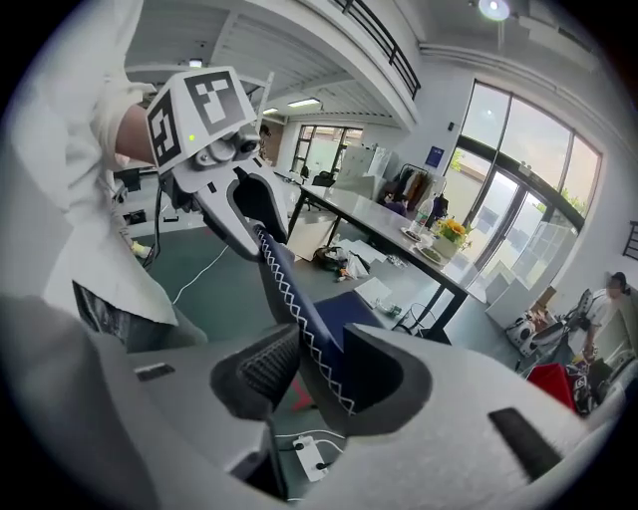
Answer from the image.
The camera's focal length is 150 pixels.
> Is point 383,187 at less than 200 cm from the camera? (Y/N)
N
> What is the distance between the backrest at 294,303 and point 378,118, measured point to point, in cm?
As the crow flies, the backrest at 294,303 to point 378,118 is 482.7 cm.
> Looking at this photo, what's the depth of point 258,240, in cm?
Point 258,240 lies at roughly 15.8 cm from the camera.
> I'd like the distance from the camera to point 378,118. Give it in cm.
The depth of point 378,118 is 302.4 cm.
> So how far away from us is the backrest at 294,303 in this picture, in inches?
The backrest at 294,303 appears at a camera distance of 4.3 in.
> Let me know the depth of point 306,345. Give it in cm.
Point 306,345 has a depth from the camera of 9.5 cm.
